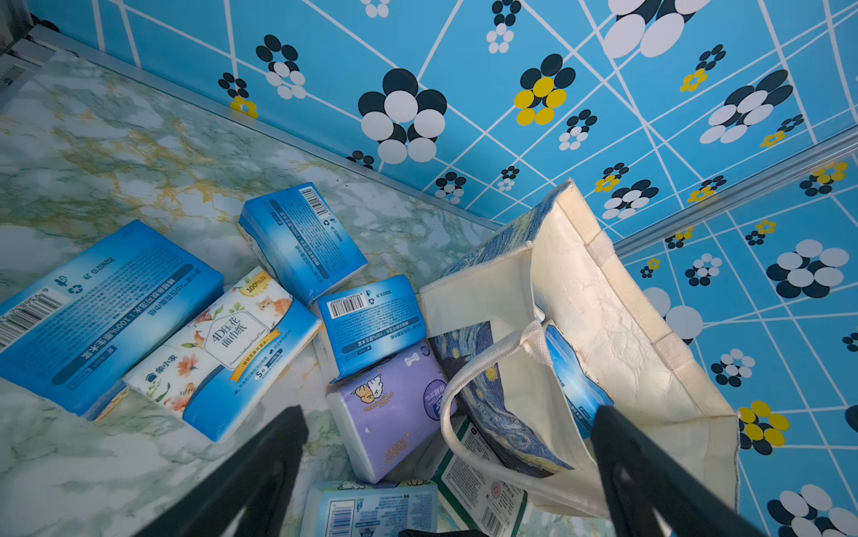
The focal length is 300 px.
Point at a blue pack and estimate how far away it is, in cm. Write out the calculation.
Position in the image: (302, 245)
Edges: (267, 194), (333, 288)
Span in the image = √((333 - 267)² + (288 - 194)²) = 115 px
Actual span ≈ 13.3 cm
Distance from the camera = focal length × actual span / span in the image = 300 × 13.3 / 115 = 34.7 cm
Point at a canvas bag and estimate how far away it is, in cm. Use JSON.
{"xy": [546, 262], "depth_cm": 42.5}
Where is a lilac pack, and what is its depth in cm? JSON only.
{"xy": [385, 407], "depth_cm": 35.6}
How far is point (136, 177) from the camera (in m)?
0.349
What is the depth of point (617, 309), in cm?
42.2
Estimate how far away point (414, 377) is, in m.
0.393
